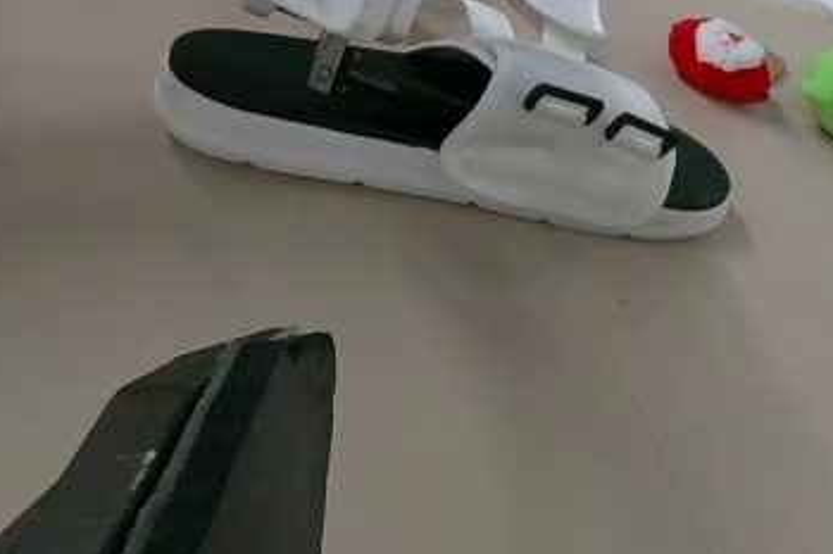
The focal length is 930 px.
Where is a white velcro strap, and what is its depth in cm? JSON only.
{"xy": [541, 148], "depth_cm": 39.8}
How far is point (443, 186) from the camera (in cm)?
40.2
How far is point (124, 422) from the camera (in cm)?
7.1
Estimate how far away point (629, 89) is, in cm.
41.1
